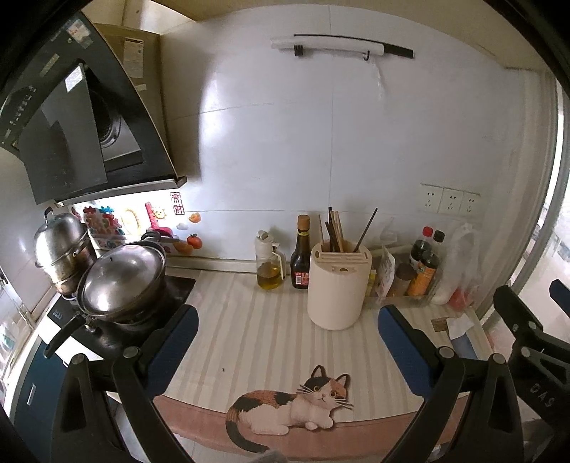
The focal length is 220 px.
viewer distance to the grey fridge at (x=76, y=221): Not in the image.
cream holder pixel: (x=337, y=289)
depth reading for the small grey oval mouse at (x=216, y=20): No small grey oval mouse in this image.
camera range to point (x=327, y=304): 48.9 centimetres.
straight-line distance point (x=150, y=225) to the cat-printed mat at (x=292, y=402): 71.0 centimetres.
